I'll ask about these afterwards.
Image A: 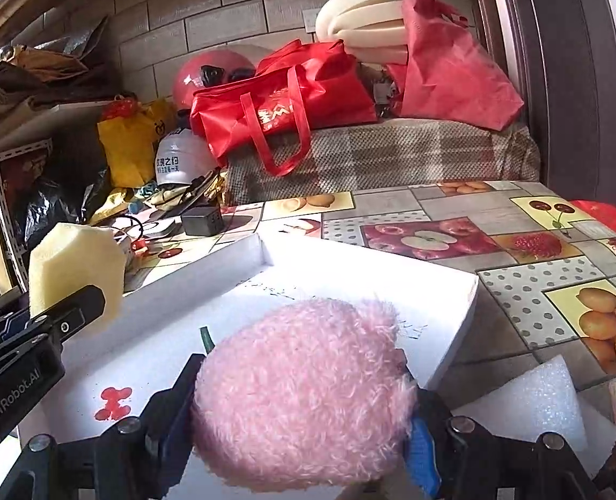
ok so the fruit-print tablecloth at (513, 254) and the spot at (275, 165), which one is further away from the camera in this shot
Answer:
spot at (275, 165)
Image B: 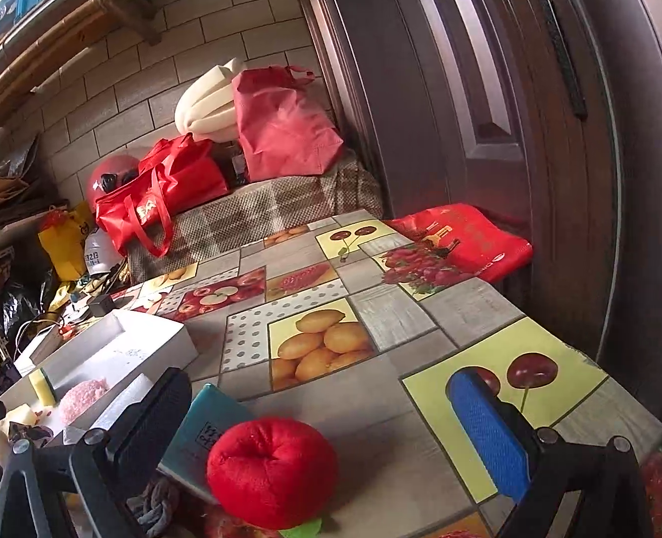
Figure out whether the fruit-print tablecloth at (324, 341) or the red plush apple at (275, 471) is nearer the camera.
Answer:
red plush apple
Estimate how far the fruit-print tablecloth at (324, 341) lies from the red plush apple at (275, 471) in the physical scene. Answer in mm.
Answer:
178
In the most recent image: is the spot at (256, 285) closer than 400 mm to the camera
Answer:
no
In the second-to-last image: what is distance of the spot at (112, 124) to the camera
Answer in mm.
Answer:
745
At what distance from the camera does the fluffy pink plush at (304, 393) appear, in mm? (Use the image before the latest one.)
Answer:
82
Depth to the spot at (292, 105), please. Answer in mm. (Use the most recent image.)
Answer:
723
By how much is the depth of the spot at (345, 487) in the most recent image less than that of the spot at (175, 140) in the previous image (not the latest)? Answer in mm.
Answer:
683
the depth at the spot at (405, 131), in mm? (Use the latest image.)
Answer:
745
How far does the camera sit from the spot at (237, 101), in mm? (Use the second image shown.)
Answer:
691
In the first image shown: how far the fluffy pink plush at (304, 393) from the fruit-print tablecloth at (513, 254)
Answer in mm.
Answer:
347
